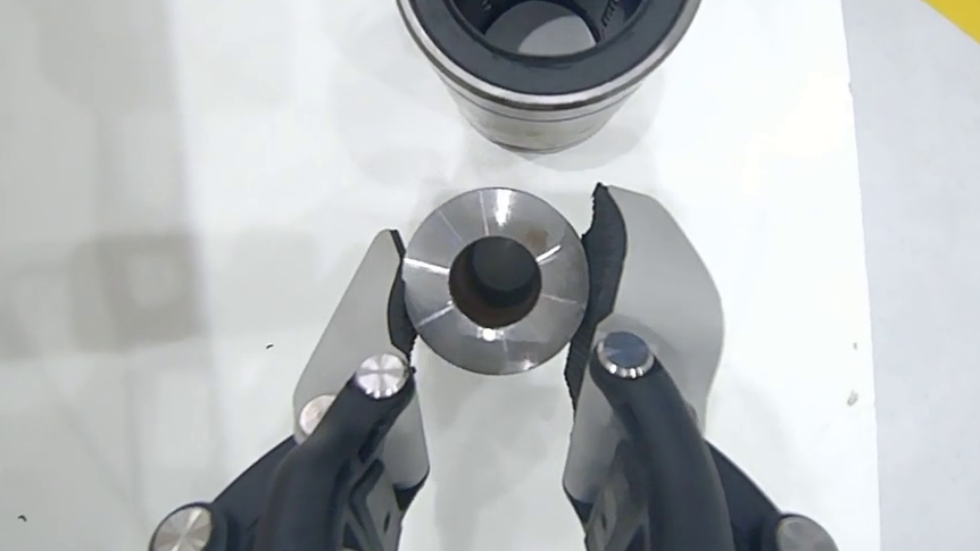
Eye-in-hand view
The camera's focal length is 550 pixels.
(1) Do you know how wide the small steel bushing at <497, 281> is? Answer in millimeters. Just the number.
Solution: 35
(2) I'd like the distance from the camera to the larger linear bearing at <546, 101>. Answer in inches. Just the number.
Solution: 3.4
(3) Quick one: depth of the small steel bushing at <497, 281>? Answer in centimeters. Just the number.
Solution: 10.3
